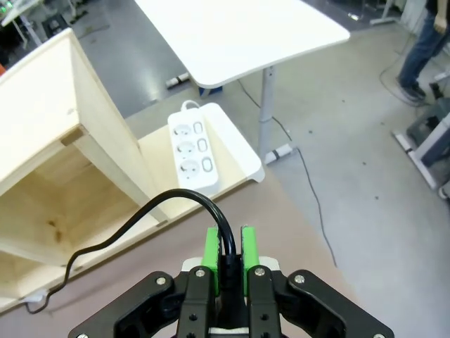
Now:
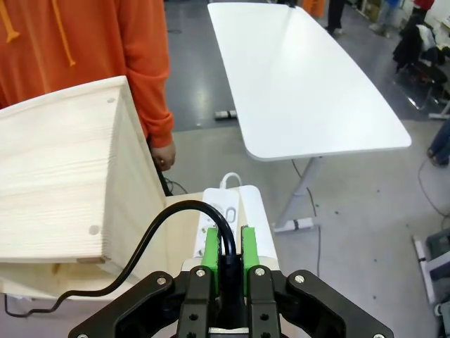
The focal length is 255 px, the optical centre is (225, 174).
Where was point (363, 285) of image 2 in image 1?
[360, 189]
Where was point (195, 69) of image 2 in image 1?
[133, 52]
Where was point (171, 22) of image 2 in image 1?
[97, 21]
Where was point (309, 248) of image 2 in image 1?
[296, 171]
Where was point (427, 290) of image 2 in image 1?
[424, 177]
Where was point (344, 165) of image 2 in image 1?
[302, 88]
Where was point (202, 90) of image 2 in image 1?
[147, 68]
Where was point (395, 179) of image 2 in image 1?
[356, 86]
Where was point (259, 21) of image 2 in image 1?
out of view
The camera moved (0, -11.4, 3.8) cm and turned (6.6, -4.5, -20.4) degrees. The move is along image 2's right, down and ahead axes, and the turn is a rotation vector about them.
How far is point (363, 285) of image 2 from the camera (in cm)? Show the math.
Same point in image 1: (360, 189)
Lens distortion: too large to triangulate
Depth ≈ 126.4 cm
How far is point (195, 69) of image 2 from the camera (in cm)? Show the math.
Same point in image 1: (133, 52)
Lens distortion: too large to triangulate
Depth ≈ 232.8 cm
